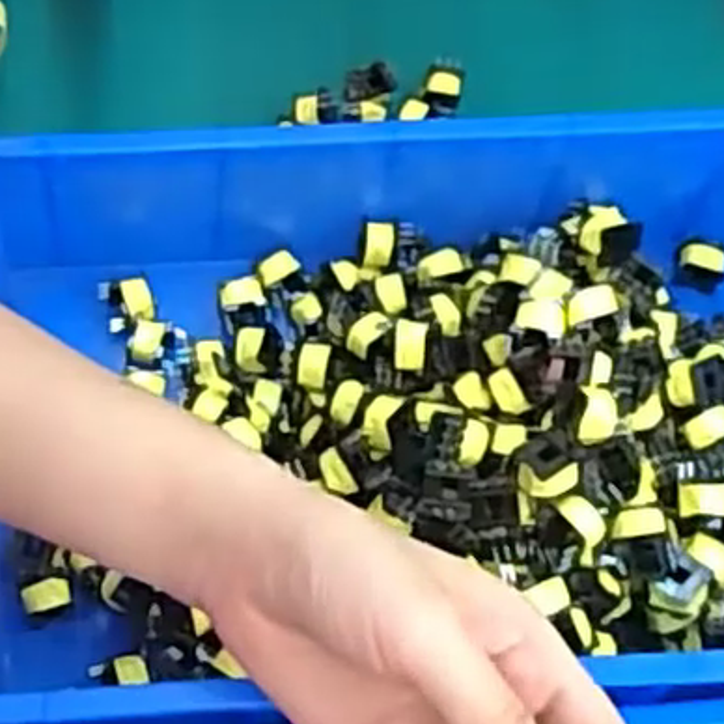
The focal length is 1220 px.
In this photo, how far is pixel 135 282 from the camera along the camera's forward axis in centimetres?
52.8

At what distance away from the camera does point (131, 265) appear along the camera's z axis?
54.2 centimetres

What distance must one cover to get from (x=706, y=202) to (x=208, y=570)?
0.325 metres

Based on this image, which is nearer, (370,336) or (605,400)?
(605,400)

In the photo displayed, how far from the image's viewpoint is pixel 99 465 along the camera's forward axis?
355 mm

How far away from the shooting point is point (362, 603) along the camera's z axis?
1.025ft

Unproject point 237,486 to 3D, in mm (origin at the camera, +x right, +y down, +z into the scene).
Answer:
(-35, 35, 343)

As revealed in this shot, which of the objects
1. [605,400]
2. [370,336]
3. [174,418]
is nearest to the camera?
[174,418]

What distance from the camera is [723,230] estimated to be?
0.574m

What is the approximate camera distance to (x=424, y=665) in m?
0.309

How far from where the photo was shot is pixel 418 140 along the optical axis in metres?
0.502

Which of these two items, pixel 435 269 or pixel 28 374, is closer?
pixel 28 374

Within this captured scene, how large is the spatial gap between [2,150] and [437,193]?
0.185 meters

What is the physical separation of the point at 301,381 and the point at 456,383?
0.066 metres

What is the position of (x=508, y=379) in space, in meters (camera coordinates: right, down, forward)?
(0.053, 0.007, 0.464)

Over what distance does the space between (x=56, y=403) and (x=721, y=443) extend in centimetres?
25.8

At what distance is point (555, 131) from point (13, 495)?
0.871ft

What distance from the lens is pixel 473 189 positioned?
539 millimetres

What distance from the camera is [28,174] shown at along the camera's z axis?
1.590 feet

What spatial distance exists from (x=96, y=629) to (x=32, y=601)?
0.095 ft

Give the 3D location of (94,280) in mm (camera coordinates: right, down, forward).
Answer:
(-118, -36, 533)

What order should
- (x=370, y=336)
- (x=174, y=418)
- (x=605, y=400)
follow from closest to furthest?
(x=174, y=418) → (x=605, y=400) → (x=370, y=336)
